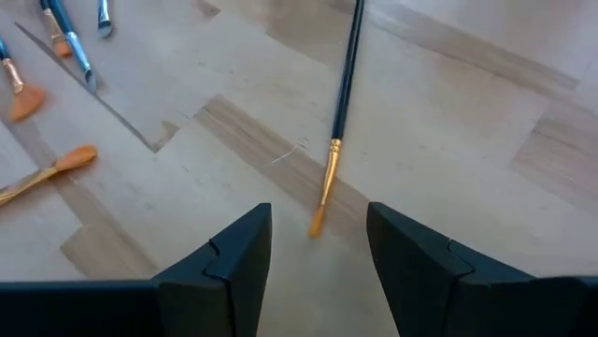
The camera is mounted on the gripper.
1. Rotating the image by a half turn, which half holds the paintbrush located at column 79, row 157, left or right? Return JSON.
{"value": "right"}
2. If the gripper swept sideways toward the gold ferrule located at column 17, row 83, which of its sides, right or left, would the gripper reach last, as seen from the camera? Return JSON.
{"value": "left"}
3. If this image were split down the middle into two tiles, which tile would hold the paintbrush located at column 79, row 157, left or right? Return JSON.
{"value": "left"}
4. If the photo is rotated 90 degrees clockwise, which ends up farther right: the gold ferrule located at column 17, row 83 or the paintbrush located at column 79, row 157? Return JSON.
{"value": "the gold ferrule"}
